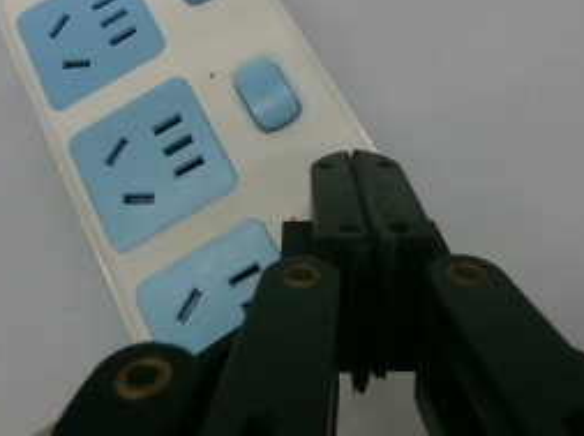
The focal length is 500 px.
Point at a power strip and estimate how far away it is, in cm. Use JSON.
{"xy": [190, 107], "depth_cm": 12.5}
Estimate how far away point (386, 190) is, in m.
0.09
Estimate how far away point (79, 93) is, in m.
0.13
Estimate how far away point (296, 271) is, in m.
0.07
